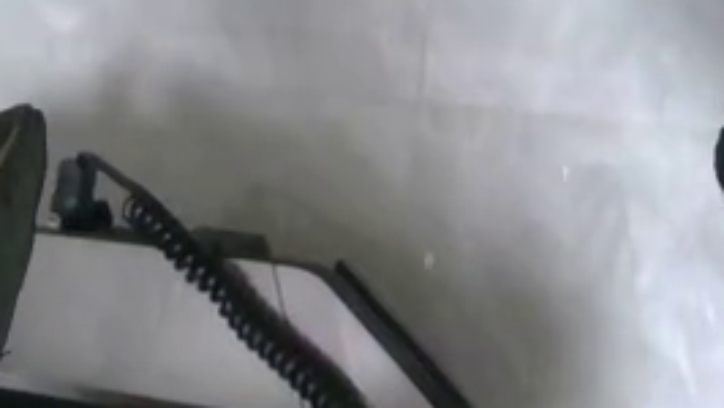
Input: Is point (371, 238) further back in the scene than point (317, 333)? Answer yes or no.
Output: yes
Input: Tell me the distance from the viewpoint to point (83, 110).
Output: 78.0 cm
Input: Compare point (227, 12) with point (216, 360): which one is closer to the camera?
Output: point (216, 360)
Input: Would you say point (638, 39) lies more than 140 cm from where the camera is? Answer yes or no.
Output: no
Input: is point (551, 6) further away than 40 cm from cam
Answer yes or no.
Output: yes
